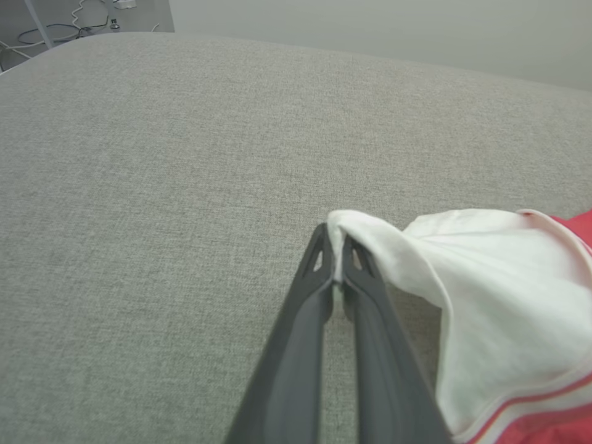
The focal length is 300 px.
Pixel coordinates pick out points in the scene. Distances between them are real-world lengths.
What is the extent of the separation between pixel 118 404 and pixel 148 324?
3.2cm

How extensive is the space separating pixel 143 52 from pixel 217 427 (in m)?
0.355

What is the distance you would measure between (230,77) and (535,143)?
279 millimetres

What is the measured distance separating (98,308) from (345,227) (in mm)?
125

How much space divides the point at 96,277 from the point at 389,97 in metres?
0.260

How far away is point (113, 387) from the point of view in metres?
0.128

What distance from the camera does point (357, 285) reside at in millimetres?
76

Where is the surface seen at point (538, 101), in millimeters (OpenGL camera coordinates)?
(265, 132, -294)

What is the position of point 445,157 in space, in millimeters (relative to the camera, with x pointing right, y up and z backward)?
(113, 49, -214)

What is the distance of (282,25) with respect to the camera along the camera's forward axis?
0.574 metres

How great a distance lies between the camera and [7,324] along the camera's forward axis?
0.459ft

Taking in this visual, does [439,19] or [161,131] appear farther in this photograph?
[439,19]

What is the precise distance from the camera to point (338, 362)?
13.3 centimetres

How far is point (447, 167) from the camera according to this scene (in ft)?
0.680

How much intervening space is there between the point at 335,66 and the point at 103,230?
26.7cm

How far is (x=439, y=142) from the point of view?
22.5 cm

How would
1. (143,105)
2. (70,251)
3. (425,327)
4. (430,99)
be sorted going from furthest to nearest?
(430,99)
(143,105)
(70,251)
(425,327)

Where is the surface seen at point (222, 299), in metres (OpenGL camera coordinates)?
(-0.035, -0.037, -0.148)

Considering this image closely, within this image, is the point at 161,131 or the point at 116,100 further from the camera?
the point at 116,100

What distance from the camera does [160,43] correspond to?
0.345 metres

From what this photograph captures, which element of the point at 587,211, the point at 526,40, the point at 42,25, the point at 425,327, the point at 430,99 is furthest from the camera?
the point at 42,25

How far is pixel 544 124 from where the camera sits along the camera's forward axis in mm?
255

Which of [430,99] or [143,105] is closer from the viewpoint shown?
[143,105]
